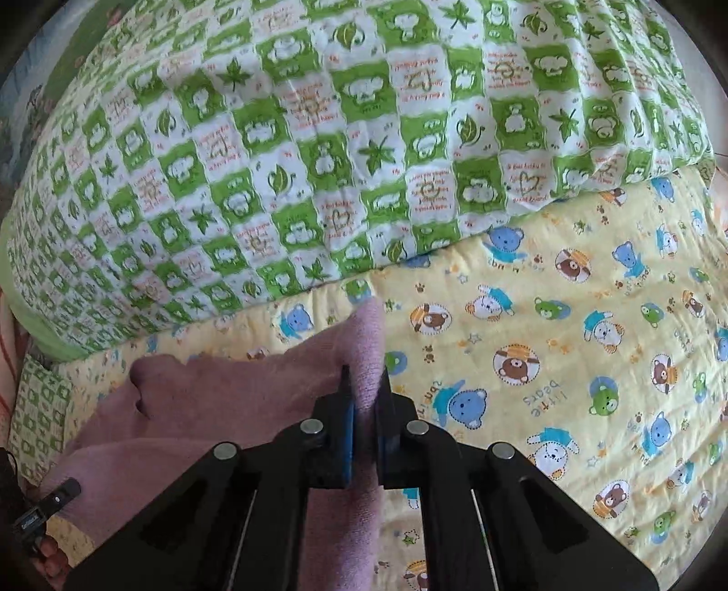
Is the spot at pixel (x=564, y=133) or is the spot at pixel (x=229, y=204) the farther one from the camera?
the spot at pixel (x=229, y=204)
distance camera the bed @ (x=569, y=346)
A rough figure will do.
15cm
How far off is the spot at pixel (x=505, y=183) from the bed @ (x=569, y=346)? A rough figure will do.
13cm
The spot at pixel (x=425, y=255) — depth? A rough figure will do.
24cm
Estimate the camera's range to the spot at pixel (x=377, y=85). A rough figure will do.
15cm
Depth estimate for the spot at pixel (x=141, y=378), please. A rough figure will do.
27cm
